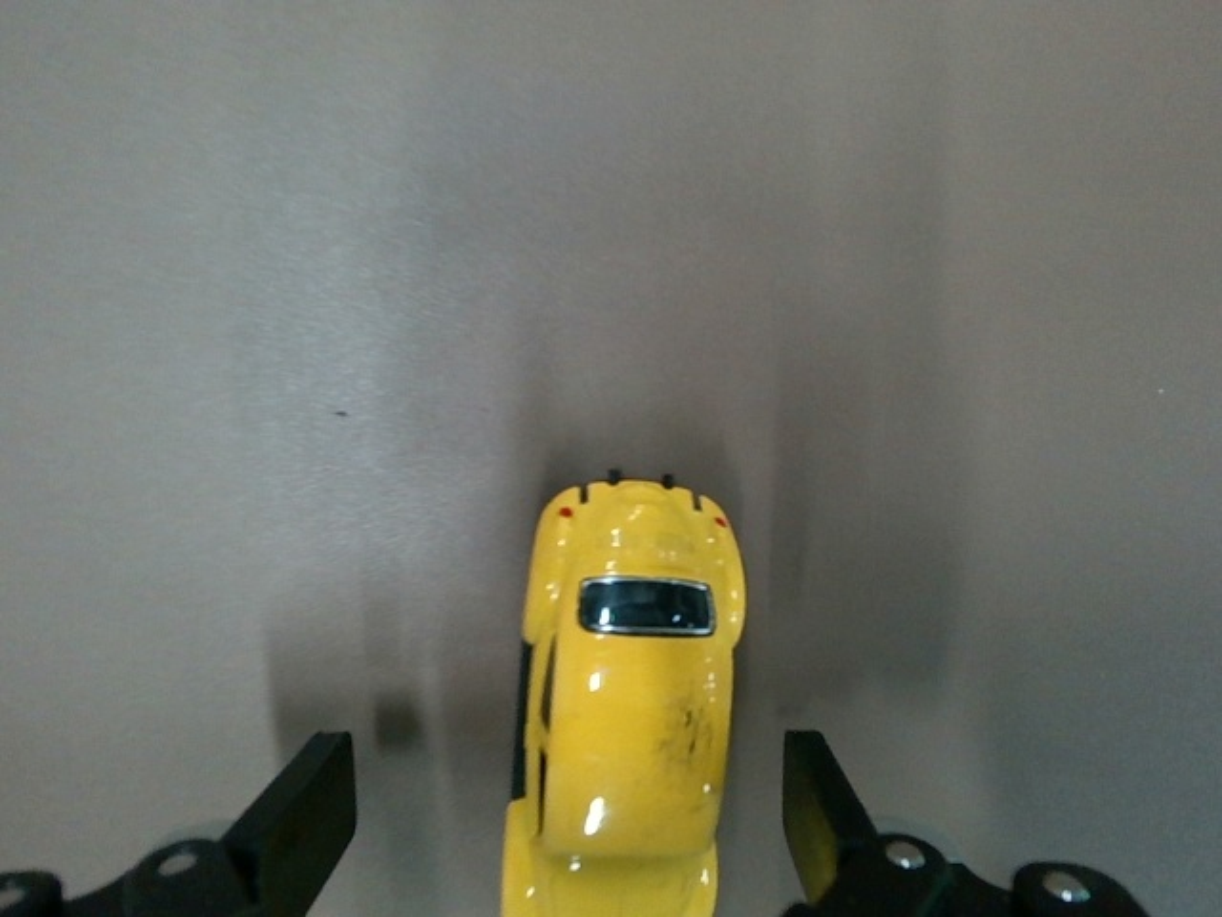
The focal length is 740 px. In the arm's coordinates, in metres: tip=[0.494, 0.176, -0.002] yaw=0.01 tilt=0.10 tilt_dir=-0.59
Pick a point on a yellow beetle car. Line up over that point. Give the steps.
Yellow beetle car: pixel (634, 591)
Where the gripper would land: (570, 746)
Offset right in the image ≈ 0.012 m
Offset up in the image ≈ 0.044 m
Image right, in the arm's axes = (cos(yaw), sin(yaw)) = (cos(0.01), sin(0.01)) = (1.000, 0.010)
Image up, in the arm's axes = (-sin(yaw), cos(yaw)) = (-0.010, 1.000)
Move = offset right × image right + offset up × image up = 0.012 × (1.000, 0.010) + 0.044 × (-0.010, 1.000) = (0.012, 0.044) m
New position = tip + move = (0.494, 0.176) + (0.012, 0.044) = (0.506, 0.220) m
Length of the move = √(0.012² + 0.044²) = 0.046 m
Lined up to begin with (within 0.02 m)? 0.046 ≥ 0.02, so no
